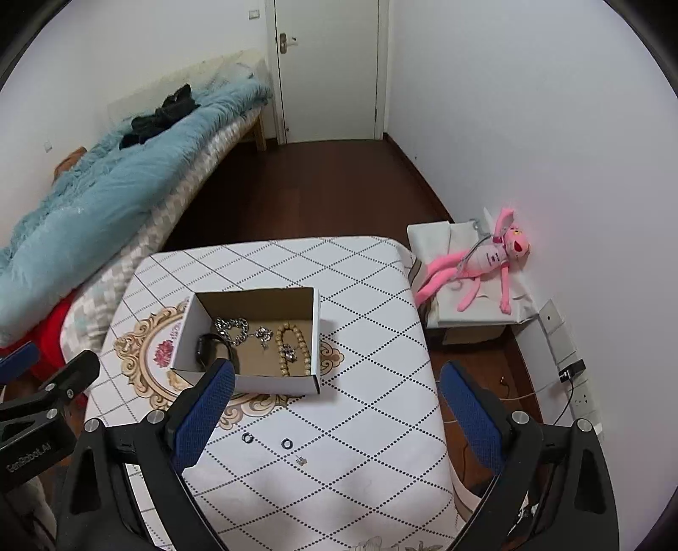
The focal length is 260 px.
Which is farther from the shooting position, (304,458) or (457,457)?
(457,457)

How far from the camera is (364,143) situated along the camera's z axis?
78.32 inches

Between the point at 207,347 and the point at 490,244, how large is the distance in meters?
0.786

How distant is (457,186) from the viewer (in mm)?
1025

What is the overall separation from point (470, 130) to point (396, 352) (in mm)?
966

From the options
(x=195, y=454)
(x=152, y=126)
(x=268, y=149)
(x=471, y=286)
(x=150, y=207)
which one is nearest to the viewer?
(x=195, y=454)

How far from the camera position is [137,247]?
1.663 ft

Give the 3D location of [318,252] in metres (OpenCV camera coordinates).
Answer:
(-0.036, -0.064, 0.471)

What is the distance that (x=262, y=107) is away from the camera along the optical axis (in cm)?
145.9

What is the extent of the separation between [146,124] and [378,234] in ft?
4.800

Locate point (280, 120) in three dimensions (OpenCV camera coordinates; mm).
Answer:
(-478, -1404, 1834)

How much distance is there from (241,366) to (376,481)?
22.9cm

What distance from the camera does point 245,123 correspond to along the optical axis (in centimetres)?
126.5

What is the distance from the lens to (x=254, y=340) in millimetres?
355

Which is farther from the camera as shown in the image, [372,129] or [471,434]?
[372,129]

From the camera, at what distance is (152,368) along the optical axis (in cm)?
31.8

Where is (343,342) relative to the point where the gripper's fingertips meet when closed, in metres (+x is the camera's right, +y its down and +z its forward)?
(0.007, 0.038, 0.227)

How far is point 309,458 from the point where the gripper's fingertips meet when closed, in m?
0.208

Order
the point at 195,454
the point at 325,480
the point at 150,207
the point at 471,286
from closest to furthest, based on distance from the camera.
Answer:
the point at 195,454
the point at 325,480
the point at 150,207
the point at 471,286

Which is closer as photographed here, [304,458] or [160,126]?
[304,458]

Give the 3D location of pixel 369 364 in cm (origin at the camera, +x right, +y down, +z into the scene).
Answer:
(4.2, 10.1, 33.3)

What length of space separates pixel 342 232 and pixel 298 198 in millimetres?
397

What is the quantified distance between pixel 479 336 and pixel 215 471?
76.6 cm

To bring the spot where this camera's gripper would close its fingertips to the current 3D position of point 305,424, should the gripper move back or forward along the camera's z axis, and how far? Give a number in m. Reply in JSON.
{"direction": "forward", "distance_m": 0.154}

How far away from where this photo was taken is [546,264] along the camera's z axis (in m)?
0.560

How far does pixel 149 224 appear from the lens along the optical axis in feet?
1.830

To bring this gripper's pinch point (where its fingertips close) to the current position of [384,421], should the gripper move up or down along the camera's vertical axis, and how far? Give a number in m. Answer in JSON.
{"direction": "down", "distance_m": 0.125}
